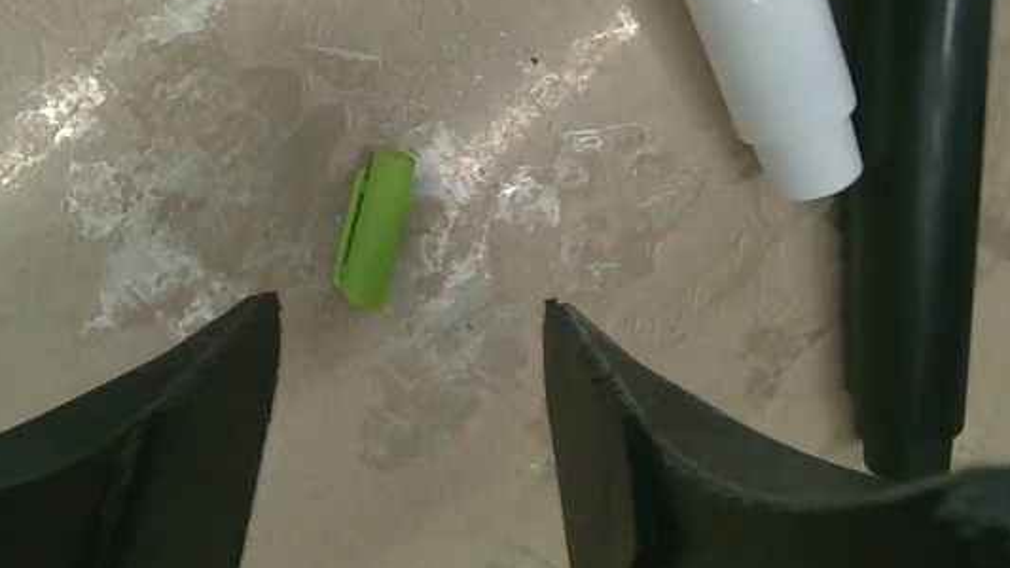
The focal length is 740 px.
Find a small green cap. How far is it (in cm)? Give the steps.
Location: (374, 224)
Edges: (354, 304), (392, 148)
Apparent size = sqrt((392 - 354)^2 + (304 - 148)^2) = 161 px
True size: about 4.3 cm
Depth = focal length * true size / apparent size = 740 * 4.3 / 161 = 19.8 cm
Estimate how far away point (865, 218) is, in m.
0.213
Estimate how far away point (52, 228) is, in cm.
18.4
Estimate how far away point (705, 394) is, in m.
0.238
